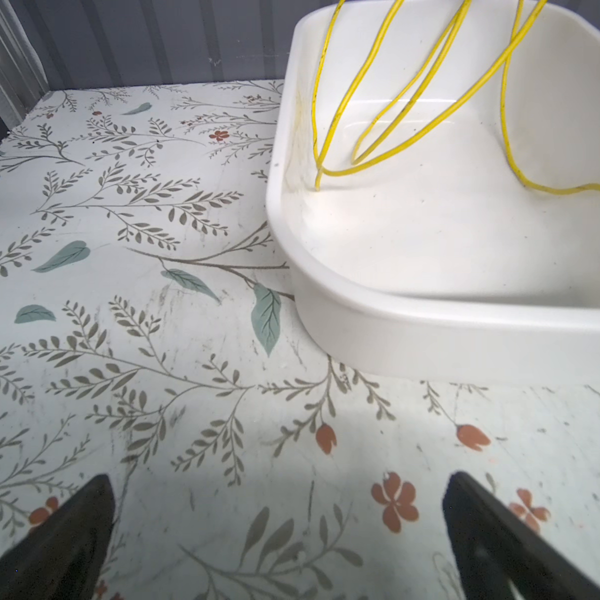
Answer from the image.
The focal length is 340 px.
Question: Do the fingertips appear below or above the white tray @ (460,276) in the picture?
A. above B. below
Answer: B.

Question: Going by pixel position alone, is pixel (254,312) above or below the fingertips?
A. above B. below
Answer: A.

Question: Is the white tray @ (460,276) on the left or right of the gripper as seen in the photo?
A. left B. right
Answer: B.

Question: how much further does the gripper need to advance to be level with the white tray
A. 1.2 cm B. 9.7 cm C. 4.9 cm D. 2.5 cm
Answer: B.

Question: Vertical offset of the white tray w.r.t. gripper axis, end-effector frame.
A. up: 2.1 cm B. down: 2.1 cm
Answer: A.

